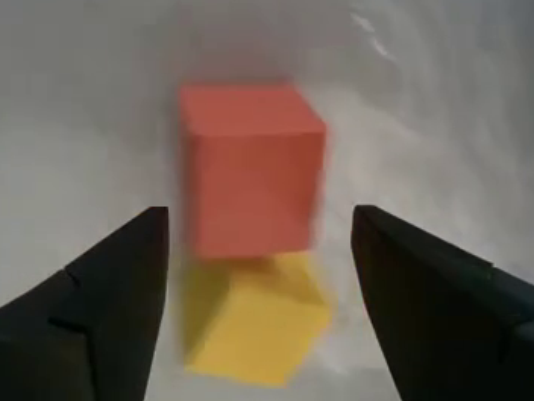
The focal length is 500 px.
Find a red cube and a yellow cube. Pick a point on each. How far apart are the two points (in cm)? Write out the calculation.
Red cube: pixel (254, 129), depth ≈ 9.9 cm
Yellow cube: pixel (254, 298), depth ≈ 10.9 cm
Gap across the image ≈ 3.7 cm
Depth gap = 10.9 - 9.9 = 1.0 cm
Straight-line distance = √(gap across the image² + depth gap²) = √(3.7² + 1.0²) = 3.8 cm
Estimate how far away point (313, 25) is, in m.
0.11
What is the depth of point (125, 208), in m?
0.13
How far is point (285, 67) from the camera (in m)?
0.12
